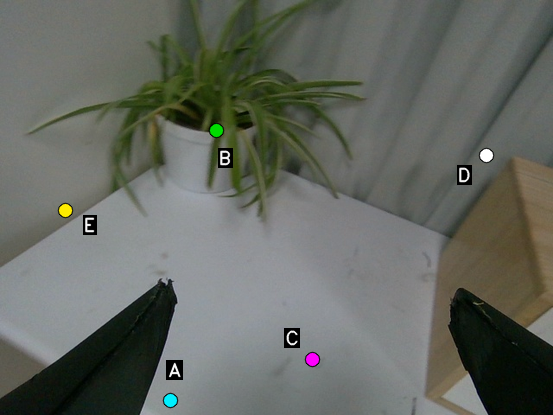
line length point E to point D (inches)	25.0
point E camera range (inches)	19.9
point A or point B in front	point A
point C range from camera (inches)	16.3
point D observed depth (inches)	20.4
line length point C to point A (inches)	6.5
